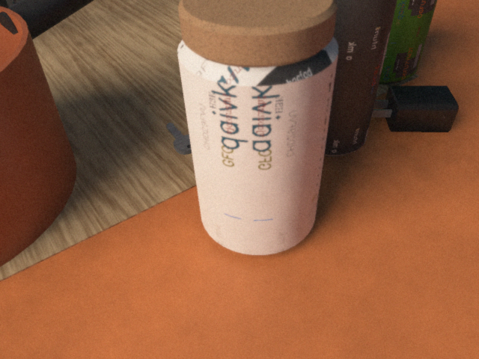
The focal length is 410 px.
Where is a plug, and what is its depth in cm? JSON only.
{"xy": [418, 108], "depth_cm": 28.7}
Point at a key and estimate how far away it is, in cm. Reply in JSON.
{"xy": [179, 140], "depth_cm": 29.9}
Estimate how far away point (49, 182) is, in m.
0.238
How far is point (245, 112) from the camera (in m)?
0.159
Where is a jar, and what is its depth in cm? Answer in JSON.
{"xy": [257, 115], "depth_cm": 15.9}
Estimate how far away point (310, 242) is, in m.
0.232
